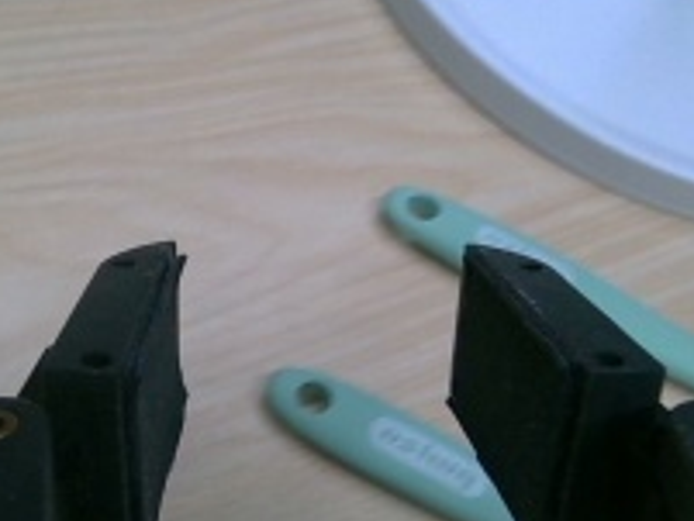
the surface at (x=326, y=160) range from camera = 0.191 m
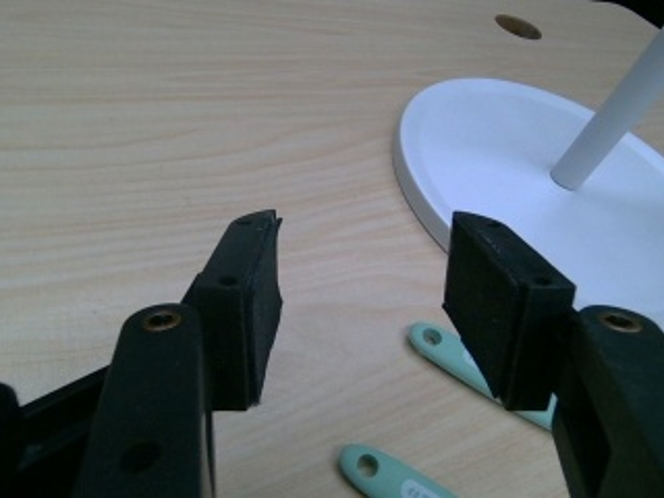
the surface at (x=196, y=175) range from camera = 0.219 m
